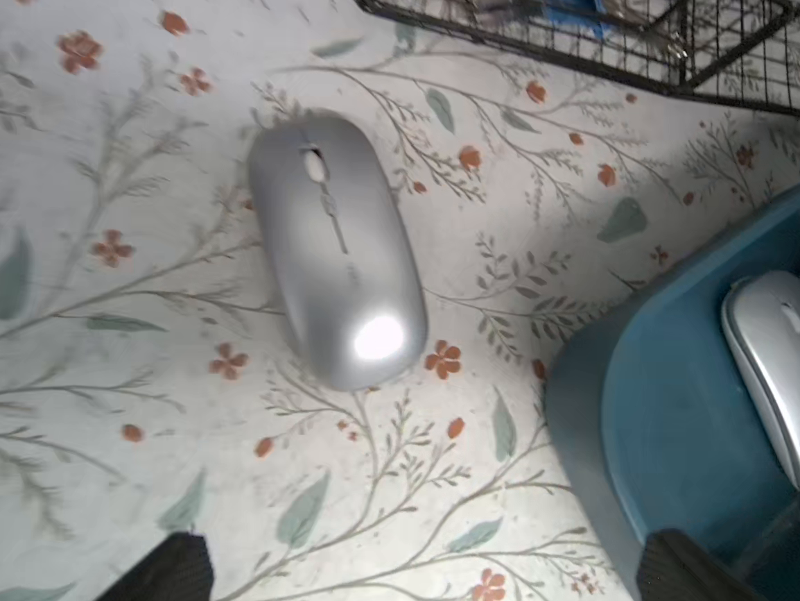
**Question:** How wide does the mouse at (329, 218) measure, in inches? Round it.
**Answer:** It measures about 2 inches.

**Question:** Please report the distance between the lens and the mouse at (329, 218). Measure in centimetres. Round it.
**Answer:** It's about 19 centimetres away.

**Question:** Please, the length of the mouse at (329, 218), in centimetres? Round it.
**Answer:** 11 centimetres or so.

